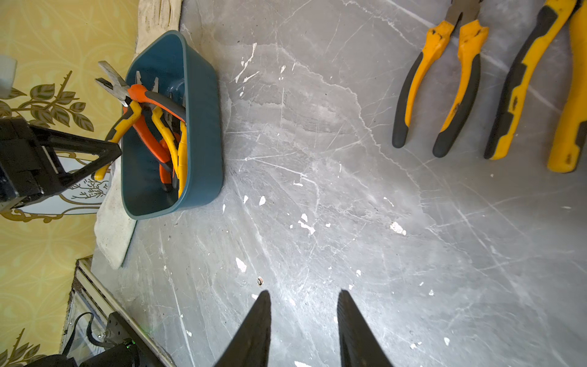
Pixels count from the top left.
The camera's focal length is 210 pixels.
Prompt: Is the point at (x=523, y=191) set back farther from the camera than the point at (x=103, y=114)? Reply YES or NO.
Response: NO.

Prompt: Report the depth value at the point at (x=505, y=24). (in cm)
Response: 18

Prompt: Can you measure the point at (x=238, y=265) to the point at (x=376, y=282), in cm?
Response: 18

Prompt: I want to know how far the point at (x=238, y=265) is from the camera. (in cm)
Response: 29

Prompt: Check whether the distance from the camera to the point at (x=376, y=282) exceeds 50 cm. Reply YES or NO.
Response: NO.

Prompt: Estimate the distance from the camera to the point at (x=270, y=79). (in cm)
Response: 29

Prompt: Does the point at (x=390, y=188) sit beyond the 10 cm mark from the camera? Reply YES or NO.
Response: YES.

